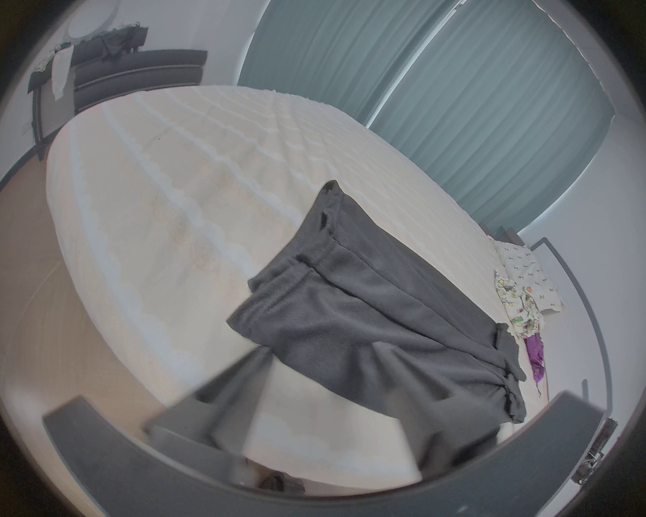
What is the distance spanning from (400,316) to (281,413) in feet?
0.424

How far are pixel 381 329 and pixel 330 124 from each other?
26.84 inches

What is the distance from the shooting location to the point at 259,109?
34.6 cm

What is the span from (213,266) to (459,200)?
6.261 ft

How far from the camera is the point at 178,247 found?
104mm

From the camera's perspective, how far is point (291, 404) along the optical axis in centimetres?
8.6

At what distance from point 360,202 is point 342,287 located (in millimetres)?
172

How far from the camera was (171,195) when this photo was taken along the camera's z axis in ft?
0.394

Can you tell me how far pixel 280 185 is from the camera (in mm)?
197

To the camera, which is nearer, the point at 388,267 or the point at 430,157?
the point at 388,267

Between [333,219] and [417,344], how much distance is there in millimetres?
156

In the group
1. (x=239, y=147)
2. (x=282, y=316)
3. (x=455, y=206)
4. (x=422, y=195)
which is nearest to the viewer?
(x=282, y=316)

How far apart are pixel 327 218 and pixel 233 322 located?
0.137m

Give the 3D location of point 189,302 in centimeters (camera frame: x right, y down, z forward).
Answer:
(-8.3, 2.7, 9.1)

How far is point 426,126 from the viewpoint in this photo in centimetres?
108.2

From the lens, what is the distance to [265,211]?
16.4 centimetres

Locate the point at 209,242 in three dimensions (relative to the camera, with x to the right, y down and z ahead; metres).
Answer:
(-0.087, -0.013, 0.119)

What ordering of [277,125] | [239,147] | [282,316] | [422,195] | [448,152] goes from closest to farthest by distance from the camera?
[282,316]
[239,147]
[277,125]
[422,195]
[448,152]

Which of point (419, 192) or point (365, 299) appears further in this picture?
point (419, 192)

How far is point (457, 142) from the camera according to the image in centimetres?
104.8

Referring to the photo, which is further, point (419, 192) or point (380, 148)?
point (380, 148)

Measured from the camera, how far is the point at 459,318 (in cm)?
20.7

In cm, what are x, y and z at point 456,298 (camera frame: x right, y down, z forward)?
(21.1, 6.3, 23.2)
